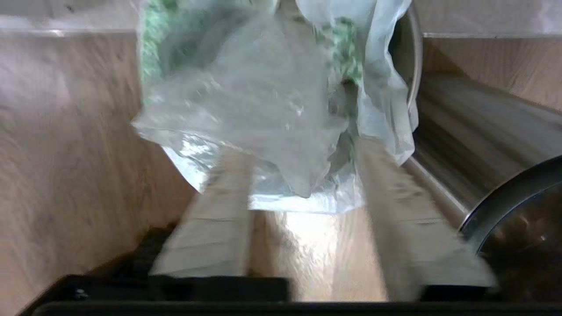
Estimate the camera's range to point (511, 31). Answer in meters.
0.448
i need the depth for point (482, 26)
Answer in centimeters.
44.6
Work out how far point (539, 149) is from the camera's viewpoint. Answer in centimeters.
22.6
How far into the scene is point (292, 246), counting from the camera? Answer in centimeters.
64.6
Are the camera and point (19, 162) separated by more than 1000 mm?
No
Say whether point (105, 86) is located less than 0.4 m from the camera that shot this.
No
